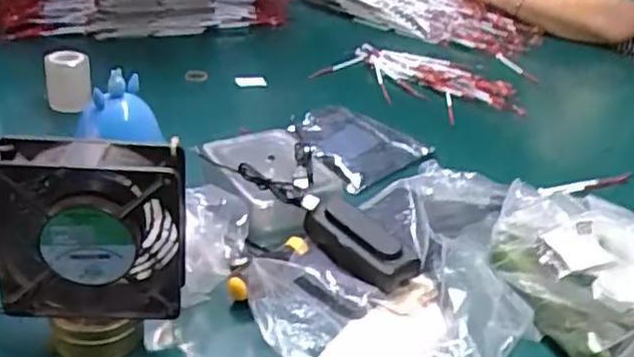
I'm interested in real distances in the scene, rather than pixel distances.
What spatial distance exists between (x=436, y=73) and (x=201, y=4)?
41.8cm

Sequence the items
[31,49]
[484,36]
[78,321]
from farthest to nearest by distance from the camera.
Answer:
1. [484,36]
2. [31,49]
3. [78,321]

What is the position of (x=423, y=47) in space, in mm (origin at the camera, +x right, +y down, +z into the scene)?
(187, -231, 1170)

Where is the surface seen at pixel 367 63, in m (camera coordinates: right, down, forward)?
(0.079, -0.182, 1.050)

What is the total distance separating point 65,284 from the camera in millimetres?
462

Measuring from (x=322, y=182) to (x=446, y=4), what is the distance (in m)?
0.713

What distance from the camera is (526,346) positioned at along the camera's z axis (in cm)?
52.4

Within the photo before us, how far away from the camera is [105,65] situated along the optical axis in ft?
3.621

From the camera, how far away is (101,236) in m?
0.435

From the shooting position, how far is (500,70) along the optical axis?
3.550 ft

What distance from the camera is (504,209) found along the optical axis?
2.018 feet

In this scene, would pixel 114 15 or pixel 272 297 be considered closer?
pixel 272 297

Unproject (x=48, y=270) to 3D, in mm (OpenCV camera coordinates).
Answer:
(-182, 63, 454)

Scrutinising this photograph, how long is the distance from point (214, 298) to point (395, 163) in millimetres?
316

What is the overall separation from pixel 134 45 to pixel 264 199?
0.575 metres

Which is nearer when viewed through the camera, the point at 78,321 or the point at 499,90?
the point at 78,321

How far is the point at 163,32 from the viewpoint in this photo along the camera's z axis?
3.706 ft

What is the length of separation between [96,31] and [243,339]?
736 mm

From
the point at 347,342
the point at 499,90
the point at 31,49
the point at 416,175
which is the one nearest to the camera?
the point at 347,342

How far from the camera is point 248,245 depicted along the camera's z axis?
601 mm

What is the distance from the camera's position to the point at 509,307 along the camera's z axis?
529mm

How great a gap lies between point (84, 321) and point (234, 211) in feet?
0.479

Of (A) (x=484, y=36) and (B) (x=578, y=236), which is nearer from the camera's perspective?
(B) (x=578, y=236)
